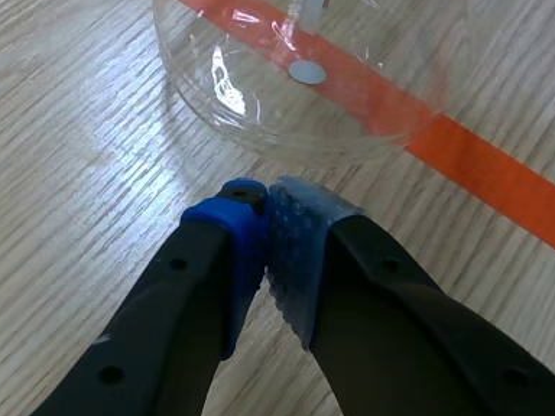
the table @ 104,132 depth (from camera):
16.8 cm
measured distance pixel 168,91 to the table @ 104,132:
2.4 cm
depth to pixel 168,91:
17.7 cm
